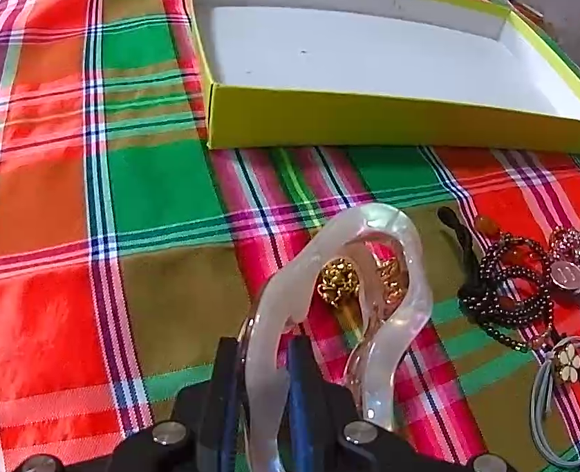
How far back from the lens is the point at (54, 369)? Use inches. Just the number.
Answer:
4.6
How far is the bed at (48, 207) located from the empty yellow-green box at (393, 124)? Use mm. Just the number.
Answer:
158
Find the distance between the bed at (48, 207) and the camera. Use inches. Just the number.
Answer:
5.9
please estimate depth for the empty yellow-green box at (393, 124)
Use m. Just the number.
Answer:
0.194
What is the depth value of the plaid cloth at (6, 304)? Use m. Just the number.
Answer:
0.123
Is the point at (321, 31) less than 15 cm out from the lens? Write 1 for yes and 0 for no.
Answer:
0
